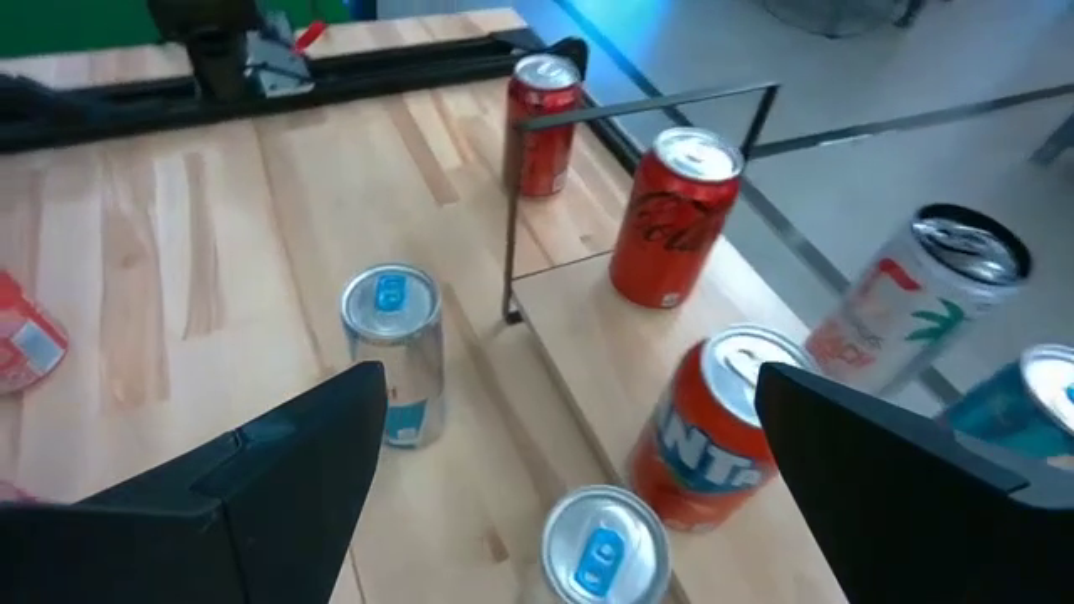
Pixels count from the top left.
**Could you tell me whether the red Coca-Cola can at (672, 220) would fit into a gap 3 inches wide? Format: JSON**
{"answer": true}

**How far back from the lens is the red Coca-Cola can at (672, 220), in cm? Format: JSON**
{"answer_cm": 33.6}

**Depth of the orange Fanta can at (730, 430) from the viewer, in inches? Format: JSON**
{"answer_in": 8.9}

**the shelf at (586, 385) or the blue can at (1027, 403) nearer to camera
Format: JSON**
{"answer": "blue can"}

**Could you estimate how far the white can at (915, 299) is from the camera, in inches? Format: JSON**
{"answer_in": 10.2}

